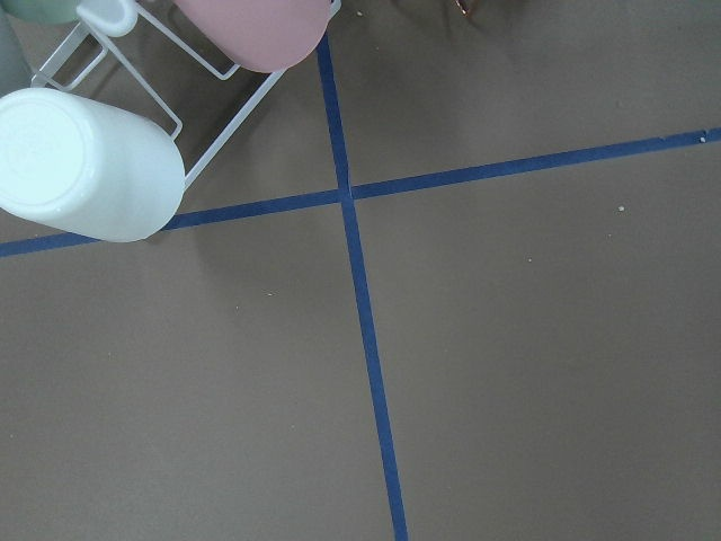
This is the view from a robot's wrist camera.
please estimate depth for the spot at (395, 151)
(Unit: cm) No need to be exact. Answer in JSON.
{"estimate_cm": 38}
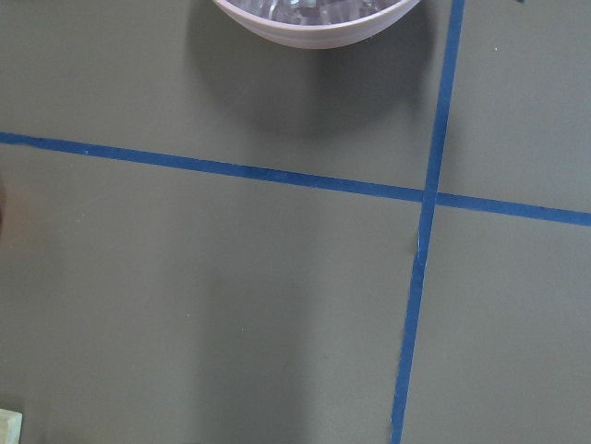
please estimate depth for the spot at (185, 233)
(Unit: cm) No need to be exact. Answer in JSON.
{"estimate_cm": 35}
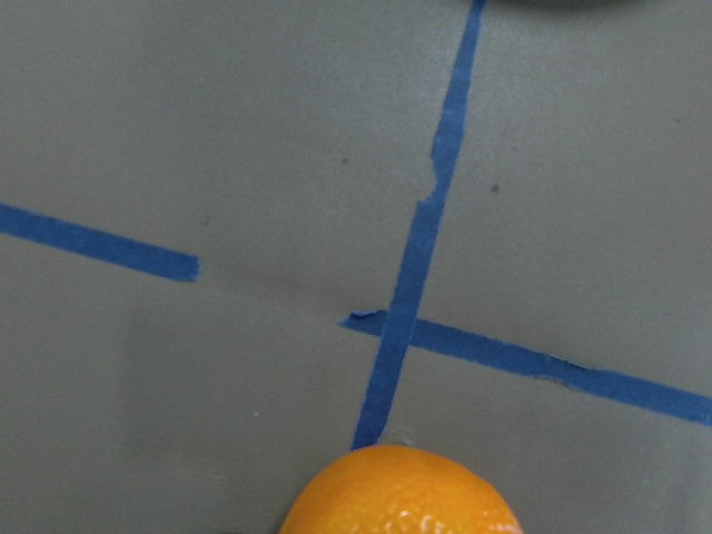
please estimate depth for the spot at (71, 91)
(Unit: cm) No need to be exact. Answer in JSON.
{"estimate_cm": 18}
